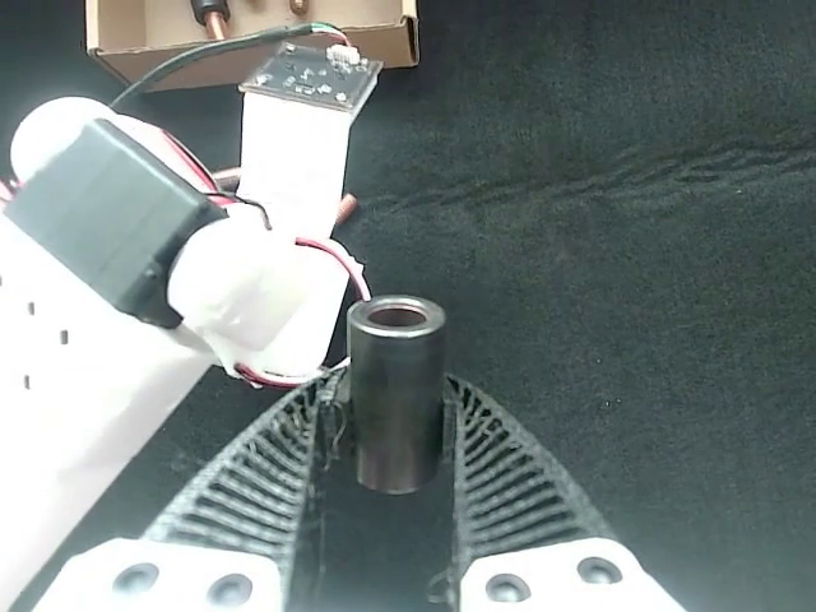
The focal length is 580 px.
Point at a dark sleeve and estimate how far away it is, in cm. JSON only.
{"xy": [397, 370], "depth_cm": 10.9}
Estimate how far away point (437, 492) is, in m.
0.277
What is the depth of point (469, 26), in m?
0.309
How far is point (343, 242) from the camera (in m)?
0.300
